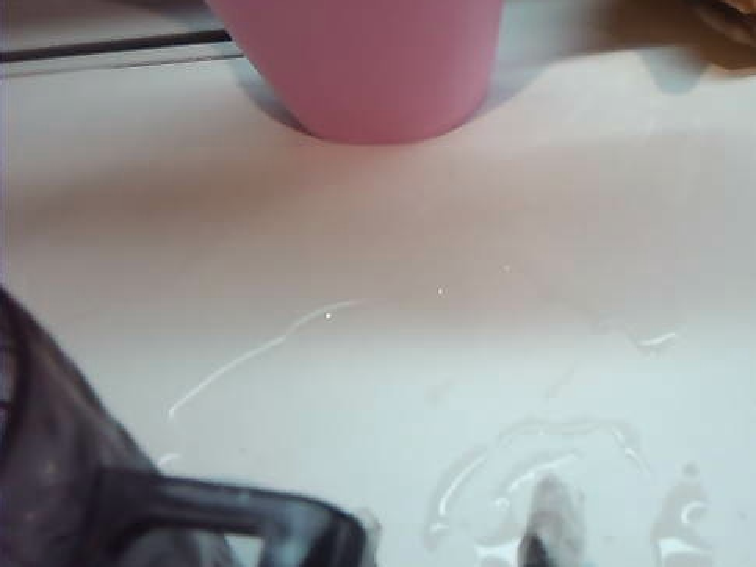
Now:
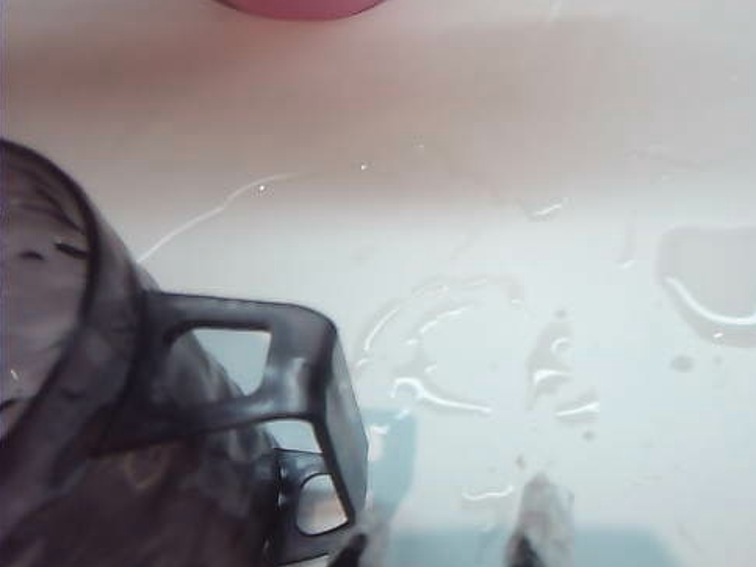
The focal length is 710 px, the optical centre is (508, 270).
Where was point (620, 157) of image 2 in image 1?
[743, 277]
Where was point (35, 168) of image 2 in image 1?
moved
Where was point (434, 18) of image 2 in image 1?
[518, 137]
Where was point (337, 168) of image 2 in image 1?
[411, 293]
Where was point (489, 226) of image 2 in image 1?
[590, 358]
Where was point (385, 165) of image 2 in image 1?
[466, 289]
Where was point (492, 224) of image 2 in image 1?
[593, 356]
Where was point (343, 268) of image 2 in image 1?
[416, 409]
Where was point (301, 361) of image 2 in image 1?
moved
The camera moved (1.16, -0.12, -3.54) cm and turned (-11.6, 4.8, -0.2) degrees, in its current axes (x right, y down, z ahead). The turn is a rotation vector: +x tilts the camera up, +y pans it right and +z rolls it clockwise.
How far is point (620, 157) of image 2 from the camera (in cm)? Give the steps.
Match in image 1: (743, 277)
Lens distortion: small
Corrected for the turn = (743, 277) rotated by (11.6, -4.8, 0.2) degrees = (682, 134)
Disparity in x = 682 - 620 = 62 px
Pixels from centre = 682 - 508 = 174 px
Depth = (focal length · move right - pixels from centre · move ahead) / disparity = (710 · 1.16 - 174 · (-3.54)) / 62 = (823.6 - (-615.96)) / 62 = 1439.56 / 62 = 23.2 cm
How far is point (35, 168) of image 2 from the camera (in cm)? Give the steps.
Match in image 1: it moved, so can't triangulate
Depth by eye ≈ 11.5 cm
